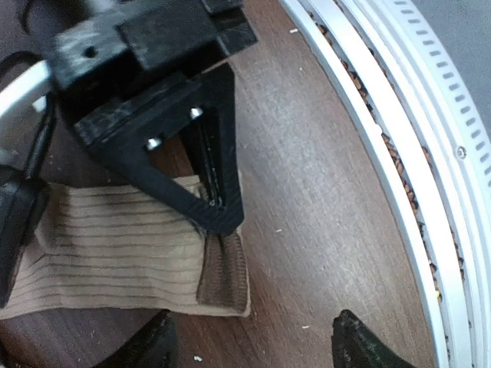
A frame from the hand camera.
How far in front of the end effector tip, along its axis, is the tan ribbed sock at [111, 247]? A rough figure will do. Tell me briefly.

The axial distance from the jaws to the tan ribbed sock at [111, 247] is 0.05 m.

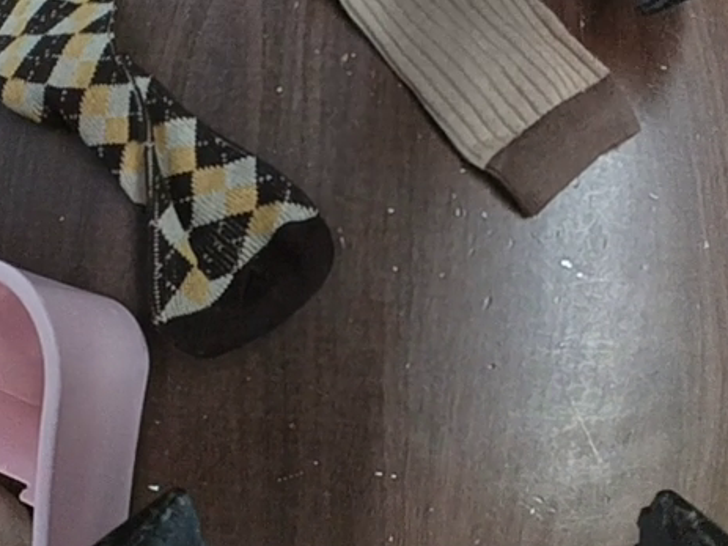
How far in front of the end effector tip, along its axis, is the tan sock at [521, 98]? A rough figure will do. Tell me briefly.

The axial distance from the jaws to the tan sock at [521, 98] is 0.16 m.

